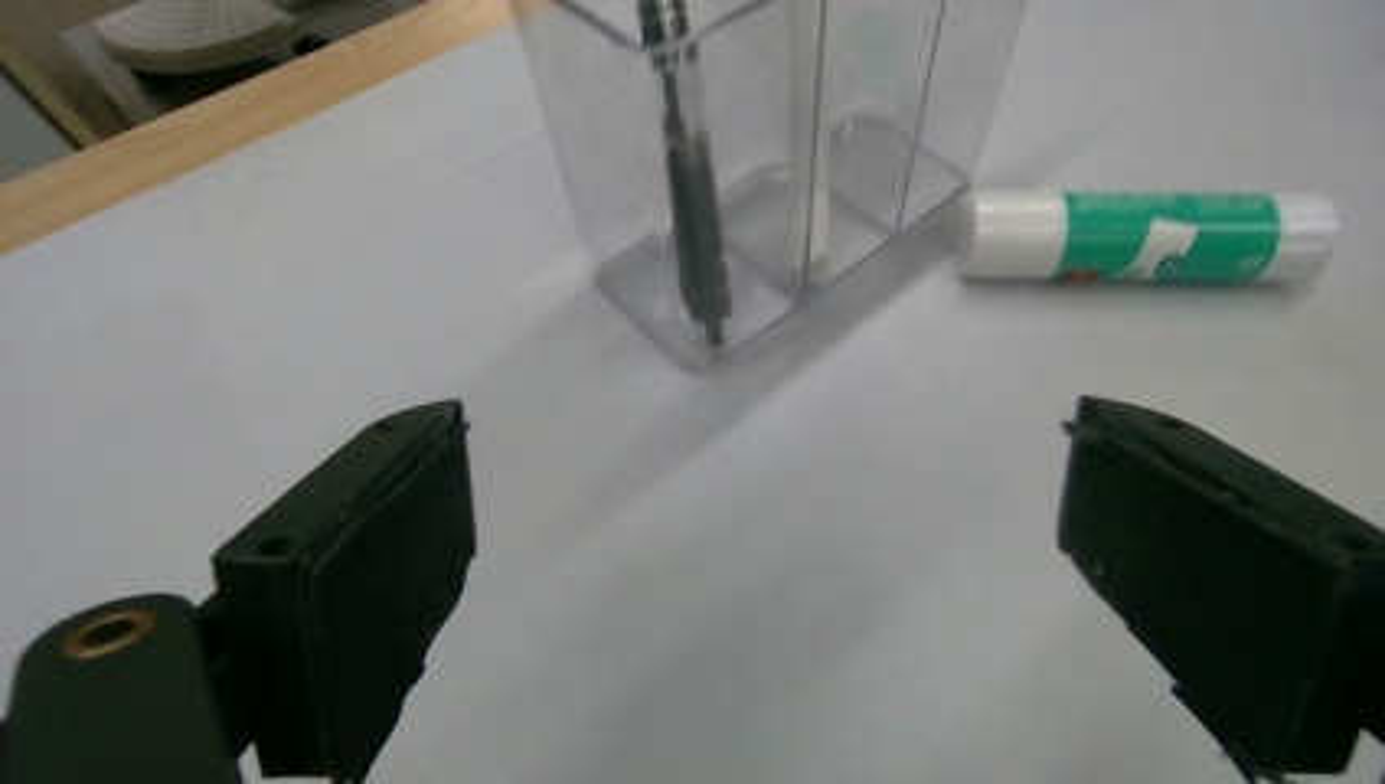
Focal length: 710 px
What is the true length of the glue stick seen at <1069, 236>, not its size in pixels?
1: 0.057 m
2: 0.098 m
2
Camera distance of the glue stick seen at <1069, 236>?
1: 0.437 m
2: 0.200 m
2
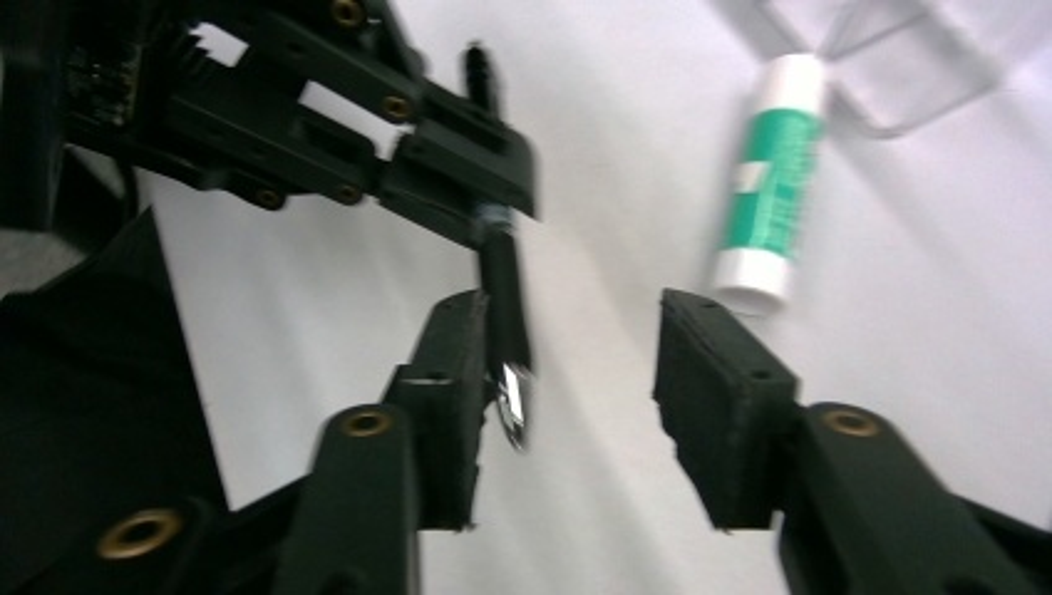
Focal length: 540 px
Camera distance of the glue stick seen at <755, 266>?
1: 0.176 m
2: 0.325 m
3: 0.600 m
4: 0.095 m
1
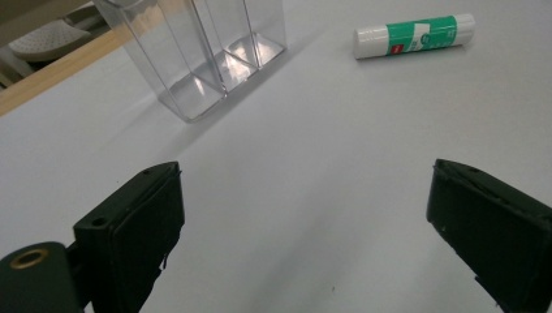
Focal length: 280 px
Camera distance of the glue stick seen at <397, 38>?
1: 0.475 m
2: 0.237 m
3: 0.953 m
2
